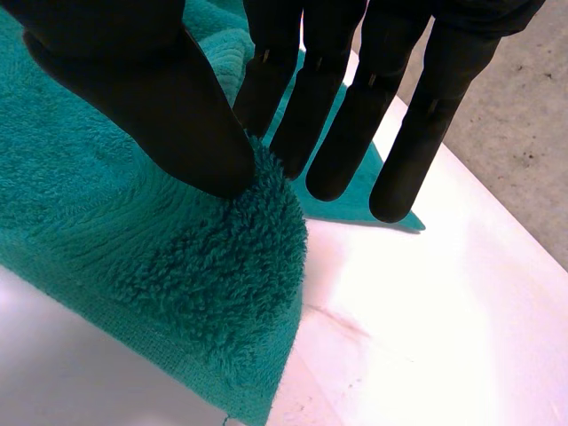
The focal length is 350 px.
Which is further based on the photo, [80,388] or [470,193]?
[470,193]

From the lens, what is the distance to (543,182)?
0.530 meters

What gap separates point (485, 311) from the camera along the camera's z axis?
289 millimetres

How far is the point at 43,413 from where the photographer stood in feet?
0.438

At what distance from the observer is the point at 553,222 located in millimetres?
529

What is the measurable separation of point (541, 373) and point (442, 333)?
108 mm

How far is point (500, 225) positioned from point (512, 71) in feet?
0.806

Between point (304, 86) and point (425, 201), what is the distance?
27.3cm

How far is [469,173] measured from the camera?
57.2cm

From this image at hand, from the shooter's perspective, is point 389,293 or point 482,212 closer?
point 389,293

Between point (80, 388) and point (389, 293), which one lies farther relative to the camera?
point (389, 293)

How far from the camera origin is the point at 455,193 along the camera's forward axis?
0.449m

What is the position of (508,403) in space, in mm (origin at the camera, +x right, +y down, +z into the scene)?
(156, 132, 237)

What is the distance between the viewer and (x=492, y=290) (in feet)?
1.043

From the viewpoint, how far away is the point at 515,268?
388 millimetres

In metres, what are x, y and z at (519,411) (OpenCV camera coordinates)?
(0.163, 0.138, 0.237)

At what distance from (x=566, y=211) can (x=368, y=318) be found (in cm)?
48.0
